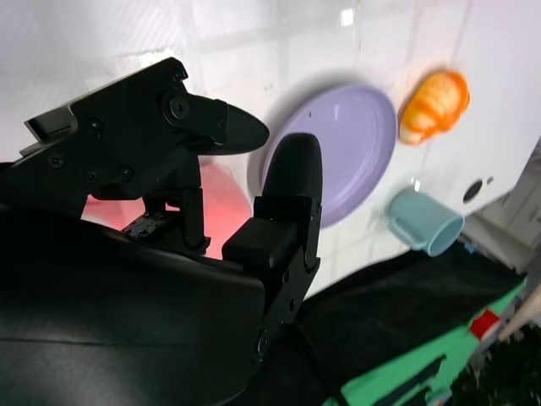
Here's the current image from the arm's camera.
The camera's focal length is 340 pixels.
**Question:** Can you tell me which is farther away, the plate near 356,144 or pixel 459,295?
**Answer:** pixel 459,295

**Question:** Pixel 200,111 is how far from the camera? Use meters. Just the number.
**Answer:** 0.090

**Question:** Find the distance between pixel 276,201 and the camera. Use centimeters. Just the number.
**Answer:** 12.8

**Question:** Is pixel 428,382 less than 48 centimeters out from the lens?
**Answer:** no

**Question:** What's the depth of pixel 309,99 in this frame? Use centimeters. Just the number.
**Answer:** 34.9

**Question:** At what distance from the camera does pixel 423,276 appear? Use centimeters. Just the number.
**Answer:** 94.2

